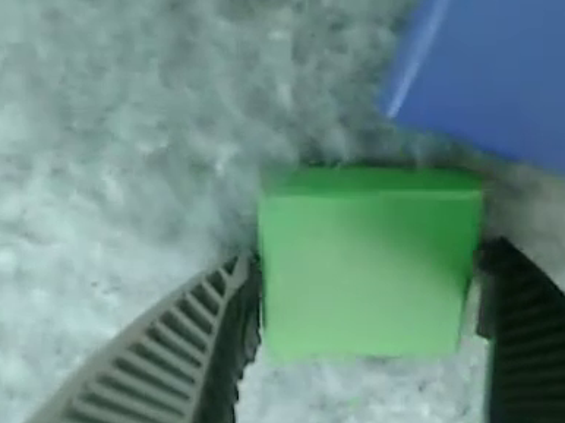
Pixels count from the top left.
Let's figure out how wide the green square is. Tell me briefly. The green square: about 3.5 cm.
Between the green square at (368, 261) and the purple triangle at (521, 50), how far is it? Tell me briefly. I'd say 4.1 cm.
